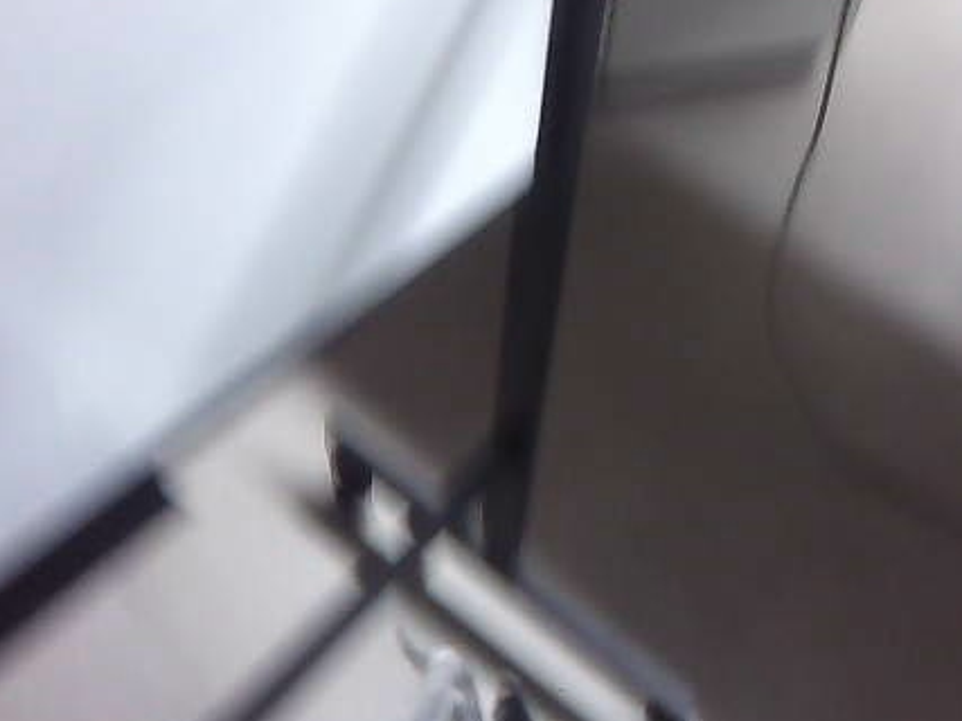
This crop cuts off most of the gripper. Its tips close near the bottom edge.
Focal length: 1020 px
The left/right gap between the gripper fingers and the whiteboard @ (111, 170) measures 7 in to the left.
From the viewpoint of this photo, the whiteboard @ (111, 170) is 16 in away.
